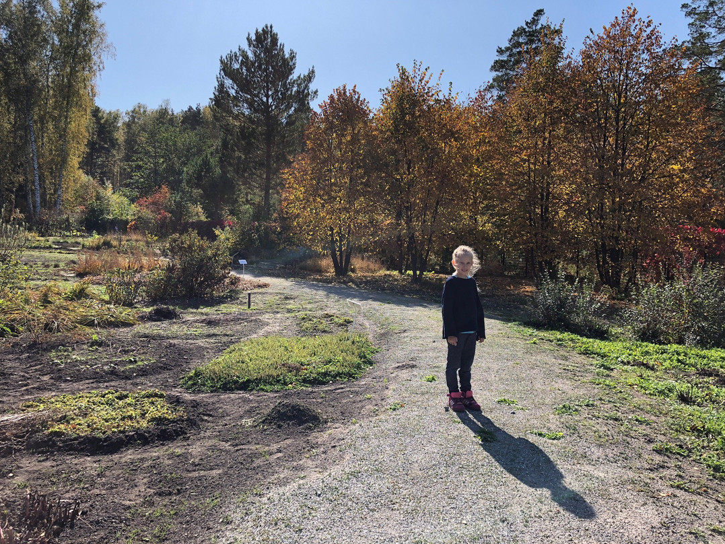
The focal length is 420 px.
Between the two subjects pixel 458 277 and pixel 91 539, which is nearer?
pixel 91 539

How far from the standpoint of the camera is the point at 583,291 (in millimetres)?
8622

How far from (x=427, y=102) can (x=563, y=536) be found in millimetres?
15242

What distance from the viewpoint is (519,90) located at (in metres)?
14.6

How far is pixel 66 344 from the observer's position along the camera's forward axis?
230 inches

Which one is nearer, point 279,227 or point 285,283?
point 285,283

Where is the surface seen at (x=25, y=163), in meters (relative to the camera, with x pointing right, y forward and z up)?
(-19.83, 24.89, 6.40)

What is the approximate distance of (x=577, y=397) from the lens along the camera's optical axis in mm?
4475

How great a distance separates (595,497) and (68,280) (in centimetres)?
1208

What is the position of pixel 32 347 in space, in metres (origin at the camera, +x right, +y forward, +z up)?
(-4.42, 5.67, -1.00)

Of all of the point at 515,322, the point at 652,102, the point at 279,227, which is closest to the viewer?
the point at 515,322

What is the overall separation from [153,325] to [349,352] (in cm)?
367

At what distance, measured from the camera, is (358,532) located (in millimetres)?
2412

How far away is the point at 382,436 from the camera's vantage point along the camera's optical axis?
11.8 feet

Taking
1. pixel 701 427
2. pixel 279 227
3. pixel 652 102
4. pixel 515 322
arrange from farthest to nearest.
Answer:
pixel 279 227
pixel 652 102
pixel 515 322
pixel 701 427

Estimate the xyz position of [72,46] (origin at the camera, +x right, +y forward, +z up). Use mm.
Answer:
(-16987, 24774, 13226)

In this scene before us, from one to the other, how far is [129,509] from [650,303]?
8015 millimetres

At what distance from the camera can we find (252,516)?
2.58 m

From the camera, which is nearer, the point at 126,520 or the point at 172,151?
the point at 126,520

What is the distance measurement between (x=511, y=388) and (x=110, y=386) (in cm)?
442

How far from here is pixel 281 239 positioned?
22.8 m

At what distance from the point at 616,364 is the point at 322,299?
7.12 meters

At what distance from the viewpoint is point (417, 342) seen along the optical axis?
691cm
